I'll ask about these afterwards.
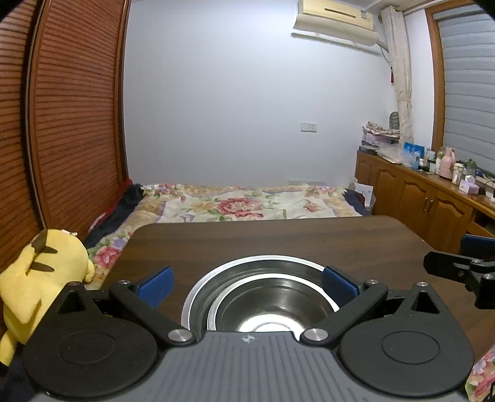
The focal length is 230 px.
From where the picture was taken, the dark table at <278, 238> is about 0.5 m away.
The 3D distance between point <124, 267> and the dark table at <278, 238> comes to 0.3 m.
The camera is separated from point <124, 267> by 0.4 m.
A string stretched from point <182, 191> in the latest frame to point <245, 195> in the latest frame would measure 0.4 m.
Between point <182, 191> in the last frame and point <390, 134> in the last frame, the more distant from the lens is point <390, 134> in the last frame.
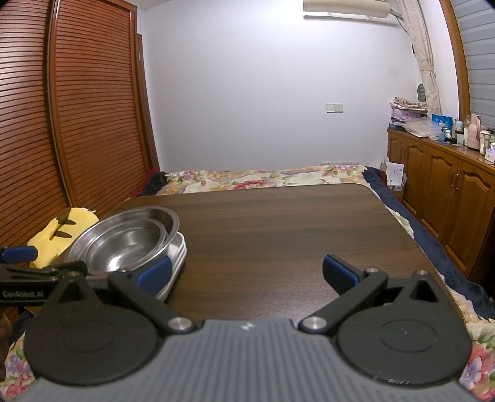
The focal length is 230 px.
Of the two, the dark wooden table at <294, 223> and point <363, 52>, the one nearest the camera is the dark wooden table at <294, 223>.
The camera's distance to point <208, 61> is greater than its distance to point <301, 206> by 1.5 m.
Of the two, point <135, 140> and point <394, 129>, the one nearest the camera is point <135, 140>.
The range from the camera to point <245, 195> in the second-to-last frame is 1.5 m.
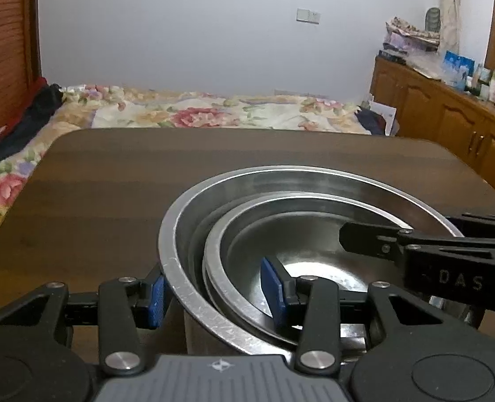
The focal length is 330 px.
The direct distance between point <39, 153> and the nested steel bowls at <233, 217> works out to 0.8 m.
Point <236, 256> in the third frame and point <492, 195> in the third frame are 0.5 m apart.
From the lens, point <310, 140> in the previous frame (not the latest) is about 2.1 m away.
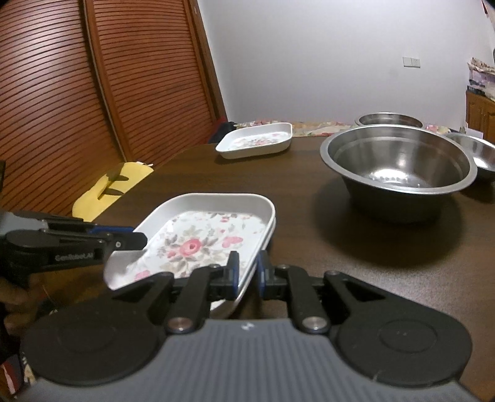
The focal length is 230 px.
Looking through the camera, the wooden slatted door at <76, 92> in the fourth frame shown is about 0.6 m away.
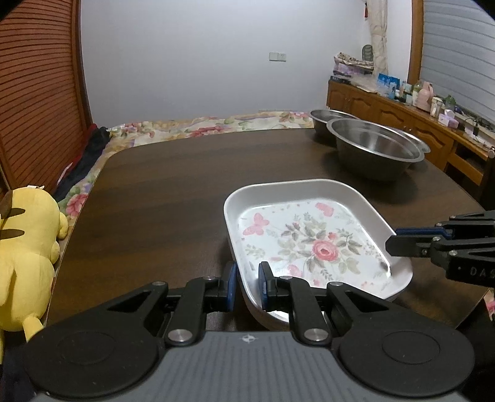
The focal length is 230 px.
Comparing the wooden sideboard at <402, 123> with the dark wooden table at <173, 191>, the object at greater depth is the wooden sideboard.
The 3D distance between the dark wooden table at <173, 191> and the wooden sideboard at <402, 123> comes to 1.6 m.
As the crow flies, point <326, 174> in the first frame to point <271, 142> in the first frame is 0.7 m.
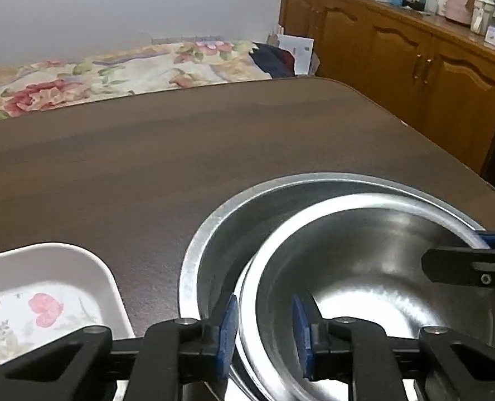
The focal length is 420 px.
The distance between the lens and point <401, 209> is 0.2 m.
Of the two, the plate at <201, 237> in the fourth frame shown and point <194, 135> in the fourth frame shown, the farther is point <194, 135> in the fourth frame shown.
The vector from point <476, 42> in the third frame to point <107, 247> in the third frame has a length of 2.3 m.
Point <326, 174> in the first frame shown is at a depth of 2.3 m.
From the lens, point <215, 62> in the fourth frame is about 2.0 m away.
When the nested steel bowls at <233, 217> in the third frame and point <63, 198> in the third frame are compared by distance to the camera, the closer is the nested steel bowls at <233, 217> in the third frame.
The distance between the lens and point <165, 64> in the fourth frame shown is 0.9 m.
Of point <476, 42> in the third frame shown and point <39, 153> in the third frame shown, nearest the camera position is point <39, 153> in the third frame shown.
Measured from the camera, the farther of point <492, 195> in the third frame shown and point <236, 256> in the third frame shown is point <492, 195> in the third frame shown.
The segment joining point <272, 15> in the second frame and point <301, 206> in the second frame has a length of 2.2 m.
